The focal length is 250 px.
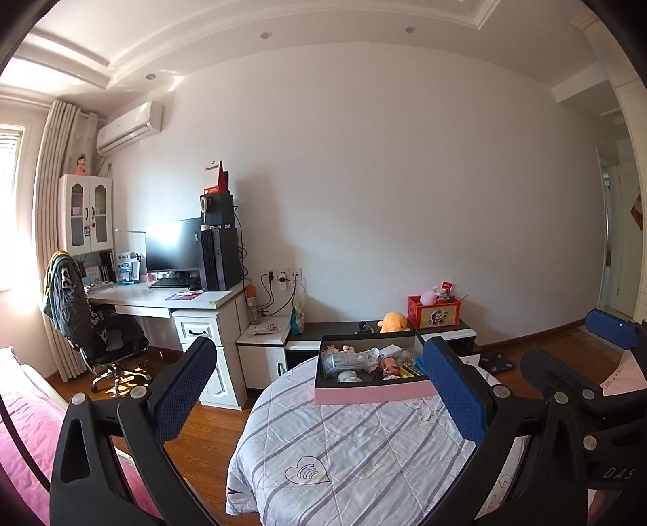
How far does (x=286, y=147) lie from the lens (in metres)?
1.607

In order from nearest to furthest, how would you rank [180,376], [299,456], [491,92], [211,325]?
[180,376] < [299,456] < [211,325] < [491,92]

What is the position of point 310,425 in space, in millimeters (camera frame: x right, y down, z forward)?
(-14, 305, 406)

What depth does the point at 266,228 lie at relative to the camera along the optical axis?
5.526 feet

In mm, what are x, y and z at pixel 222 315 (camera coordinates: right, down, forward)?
(-522, 271, 1278)

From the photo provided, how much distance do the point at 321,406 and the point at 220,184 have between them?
4.559 ft

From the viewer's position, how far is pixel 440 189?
5.148 ft

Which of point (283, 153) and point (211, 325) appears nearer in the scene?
point (211, 325)

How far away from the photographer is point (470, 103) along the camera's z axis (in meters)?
1.440

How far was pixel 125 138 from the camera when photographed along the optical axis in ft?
5.055

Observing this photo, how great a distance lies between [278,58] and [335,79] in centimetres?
53.7

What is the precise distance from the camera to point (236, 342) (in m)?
1.406

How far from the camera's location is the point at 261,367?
1420 millimetres

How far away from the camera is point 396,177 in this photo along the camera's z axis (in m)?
1.584

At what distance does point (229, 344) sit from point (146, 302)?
59.4 centimetres

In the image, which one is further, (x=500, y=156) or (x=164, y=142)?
(x=164, y=142)

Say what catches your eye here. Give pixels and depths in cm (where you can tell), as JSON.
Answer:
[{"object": "white desk", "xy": [174, 300], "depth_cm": 126.0}, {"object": "striped quilt", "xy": [356, 449], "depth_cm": 33.7}, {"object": "office chair", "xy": [93, 328]}]

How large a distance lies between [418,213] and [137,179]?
2.369 meters
